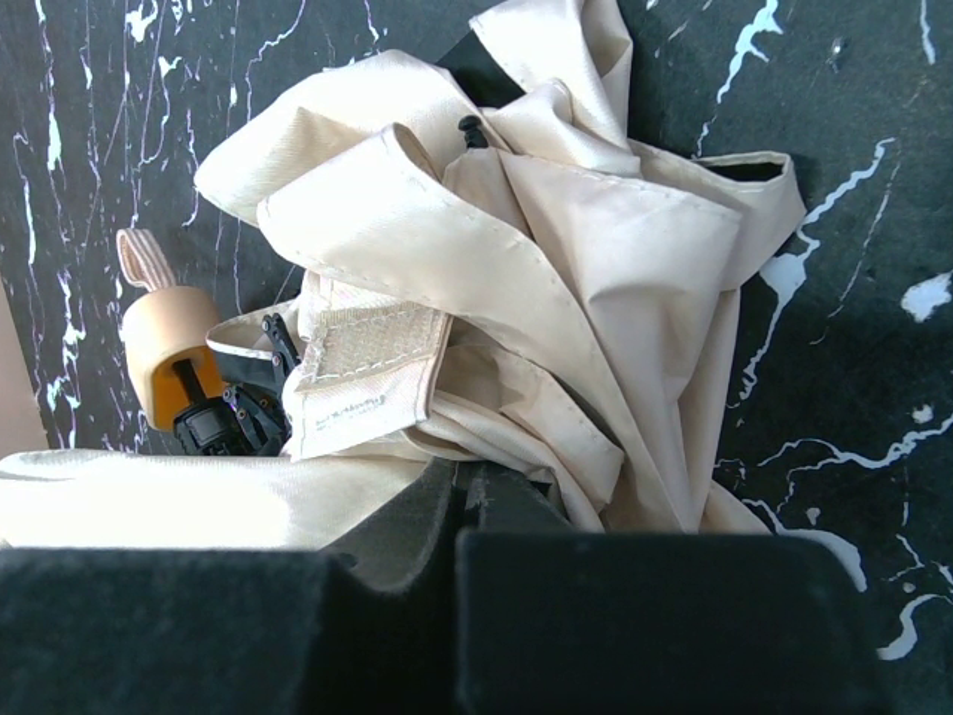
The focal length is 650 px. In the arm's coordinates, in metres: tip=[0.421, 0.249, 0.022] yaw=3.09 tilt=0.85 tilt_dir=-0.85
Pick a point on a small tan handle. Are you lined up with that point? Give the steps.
Small tan handle: at (146, 268)
Spot straight below the gripper: (498, 428)
Offset right in the image ≈ -0.153 m
Offset up in the image ≈ 0.026 m
Image right, in the arm's axes = (cos(yaw), sin(yaw)) = (cos(3.09), sin(3.09)) = (-0.999, 0.052)
Image up, in the arm's axes = (-sin(yaw), cos(yaw)) = (-0.052, -0.999)
Move = offset right · image right + offset up · image up = -0.153 · (-0.999, 0.052) + 0.026 · (-0.052, -0.999) = (0.151, -0.034) m
Goal = tip + move = (0.421, 0.249) + (0.151, -0.034) = (0.572, 0.215) m
Distance to move = √(0.151² + (-0.034)²) = 0.155 m
Lined up (within 0.02 m)? 0.155 ≥ 0.02, so no
